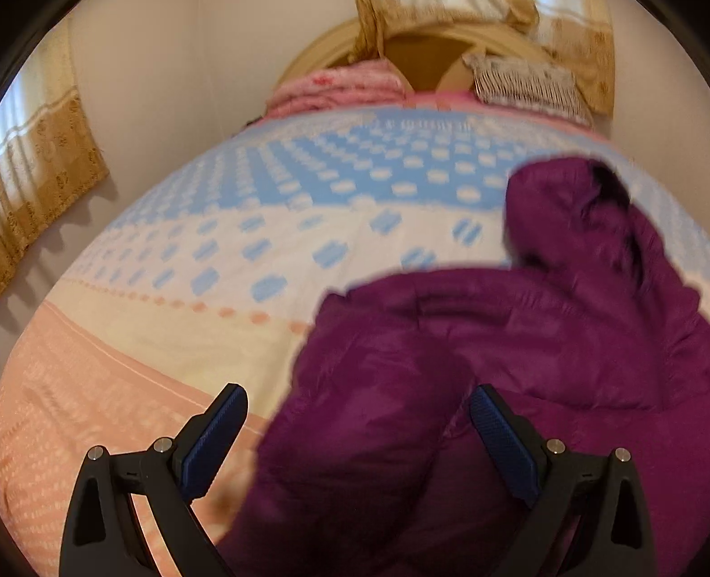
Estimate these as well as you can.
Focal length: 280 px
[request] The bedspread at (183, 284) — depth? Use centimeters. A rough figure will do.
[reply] It's about 23 centimeters away.
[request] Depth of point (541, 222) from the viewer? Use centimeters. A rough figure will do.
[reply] Estimated at 19 centimeters.
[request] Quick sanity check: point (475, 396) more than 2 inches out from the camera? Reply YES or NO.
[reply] YES
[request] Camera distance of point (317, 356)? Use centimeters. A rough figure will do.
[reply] About 12 centimeters from the camera.
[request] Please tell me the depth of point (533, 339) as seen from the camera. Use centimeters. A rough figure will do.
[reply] Roughly 12 centimeters from the viewpoint.
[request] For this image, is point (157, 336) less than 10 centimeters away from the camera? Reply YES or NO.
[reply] NO
